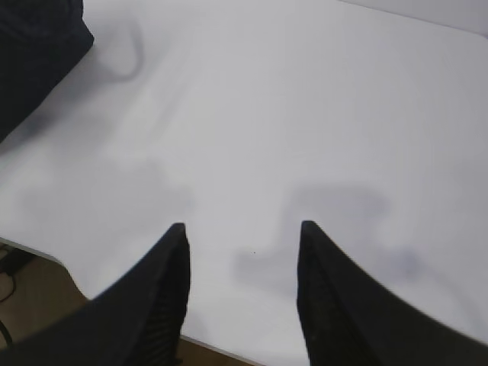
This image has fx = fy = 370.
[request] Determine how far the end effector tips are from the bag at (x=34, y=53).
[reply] The bag at (x=34, y=53) is 15.4 in away.
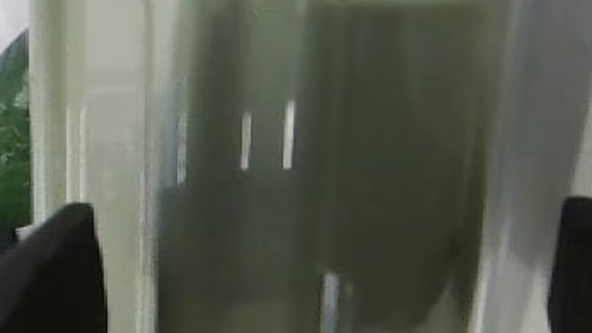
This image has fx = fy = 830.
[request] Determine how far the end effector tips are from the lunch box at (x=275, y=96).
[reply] The lunch box at (x=275, y=96) is 1.3 in away.
